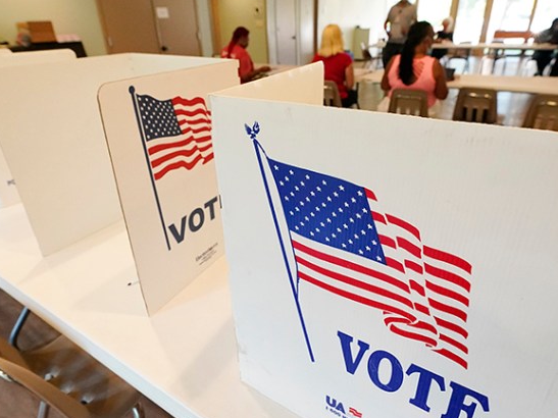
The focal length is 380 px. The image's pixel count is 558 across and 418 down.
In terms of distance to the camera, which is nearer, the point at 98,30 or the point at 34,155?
the point at 34,155

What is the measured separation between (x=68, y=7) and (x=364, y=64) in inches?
302

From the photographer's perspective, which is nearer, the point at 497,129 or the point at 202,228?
the point at 497,129

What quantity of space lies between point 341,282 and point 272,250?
114 mm

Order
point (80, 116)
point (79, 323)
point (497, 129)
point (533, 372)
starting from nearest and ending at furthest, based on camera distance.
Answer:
point (497, 129)
point (533, 372)
point (79, 323)
point (80, 116)

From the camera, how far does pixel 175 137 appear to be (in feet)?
3.06

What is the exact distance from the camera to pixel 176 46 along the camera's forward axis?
5896 mm

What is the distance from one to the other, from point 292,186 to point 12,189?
1377 millimetres

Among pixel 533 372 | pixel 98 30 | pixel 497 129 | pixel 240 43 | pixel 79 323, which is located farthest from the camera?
pixel 98 30

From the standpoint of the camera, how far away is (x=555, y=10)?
10.8 m

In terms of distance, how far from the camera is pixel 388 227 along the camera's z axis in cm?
46

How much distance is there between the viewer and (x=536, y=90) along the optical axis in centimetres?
309

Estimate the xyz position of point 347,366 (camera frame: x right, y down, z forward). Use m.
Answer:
(0.11, 0.24, 0.58)

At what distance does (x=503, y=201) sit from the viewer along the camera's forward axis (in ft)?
1.22

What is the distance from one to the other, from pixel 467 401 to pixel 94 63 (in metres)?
1.28

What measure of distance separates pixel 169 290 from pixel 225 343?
0.75 ft

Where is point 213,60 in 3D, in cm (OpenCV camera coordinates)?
(-19, -42, 108)

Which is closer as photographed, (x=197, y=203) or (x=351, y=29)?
(x=197, y=203)

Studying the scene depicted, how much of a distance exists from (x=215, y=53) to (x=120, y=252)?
6234 millimetres

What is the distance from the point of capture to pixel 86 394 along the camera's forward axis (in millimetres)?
1149

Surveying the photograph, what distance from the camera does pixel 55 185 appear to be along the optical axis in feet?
3.71

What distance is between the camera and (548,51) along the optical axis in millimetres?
7325

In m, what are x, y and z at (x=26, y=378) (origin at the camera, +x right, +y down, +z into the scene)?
(-0.55, 0.37, 0.81)
